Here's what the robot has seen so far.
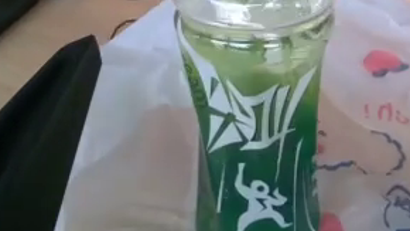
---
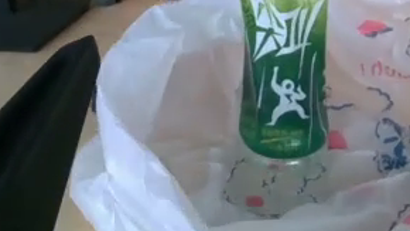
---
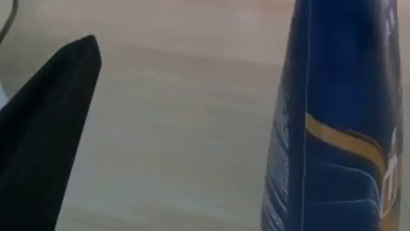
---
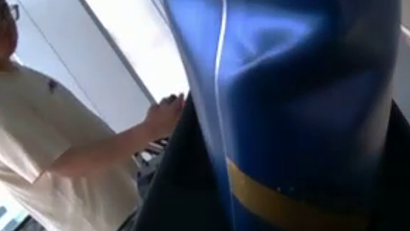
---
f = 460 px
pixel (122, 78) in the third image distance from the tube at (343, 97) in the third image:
30 cm
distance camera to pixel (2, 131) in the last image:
143 cm
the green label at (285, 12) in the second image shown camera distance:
31 cm
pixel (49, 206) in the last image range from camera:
148 cm
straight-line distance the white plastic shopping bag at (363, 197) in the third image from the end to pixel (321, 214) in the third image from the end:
4 cm
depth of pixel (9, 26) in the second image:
73 cm
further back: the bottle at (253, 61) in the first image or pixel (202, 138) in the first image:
pixel (202, 138) in the first image
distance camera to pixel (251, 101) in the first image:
20 cm
